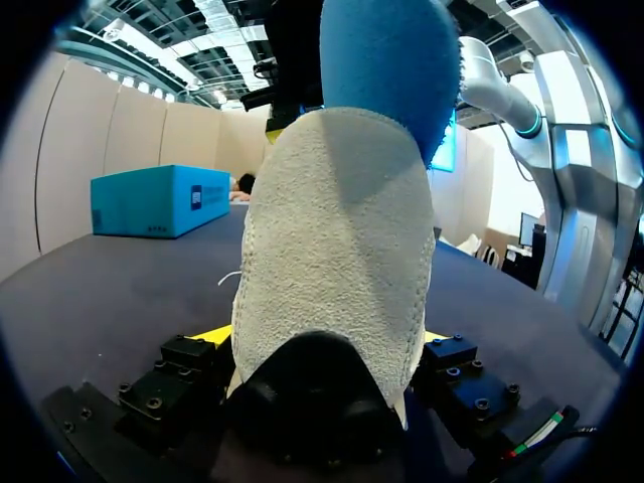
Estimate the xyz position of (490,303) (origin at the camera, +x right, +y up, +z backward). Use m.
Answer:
(0.215, -0.072, -0.198)

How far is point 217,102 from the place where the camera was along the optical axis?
12.908 ft

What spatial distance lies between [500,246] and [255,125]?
3540 mm

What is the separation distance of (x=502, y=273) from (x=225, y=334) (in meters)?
0.473

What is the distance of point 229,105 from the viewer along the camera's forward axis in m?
4.053

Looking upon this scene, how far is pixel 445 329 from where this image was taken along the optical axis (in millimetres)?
156

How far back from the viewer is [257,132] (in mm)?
2194

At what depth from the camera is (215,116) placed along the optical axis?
83.60 inches

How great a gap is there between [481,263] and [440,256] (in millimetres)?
108

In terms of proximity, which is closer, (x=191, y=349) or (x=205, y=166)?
(x=191, y=349)

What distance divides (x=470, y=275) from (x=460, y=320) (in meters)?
0.170

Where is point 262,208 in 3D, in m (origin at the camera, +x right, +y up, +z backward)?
(-0.017, 0.011, -0.060)

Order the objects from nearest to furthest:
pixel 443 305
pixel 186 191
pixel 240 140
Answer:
pixel 443 305
pixel 186 191
pixel 240 140

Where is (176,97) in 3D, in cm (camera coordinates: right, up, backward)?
(-341.1, 354.3, -322.2)

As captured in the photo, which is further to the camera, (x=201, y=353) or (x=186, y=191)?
(x=186, y=191)

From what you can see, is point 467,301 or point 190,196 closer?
point 467,301

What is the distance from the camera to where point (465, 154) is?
195.7 centimetres

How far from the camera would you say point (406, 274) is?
0.180 feet

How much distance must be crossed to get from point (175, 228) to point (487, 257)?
10.062 ft

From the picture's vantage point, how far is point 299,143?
0.059 metres

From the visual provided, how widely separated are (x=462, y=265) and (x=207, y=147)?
2807 mm

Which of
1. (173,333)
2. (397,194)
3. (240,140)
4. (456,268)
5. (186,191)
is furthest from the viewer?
(240,140)

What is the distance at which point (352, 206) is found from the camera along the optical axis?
2.23 inches
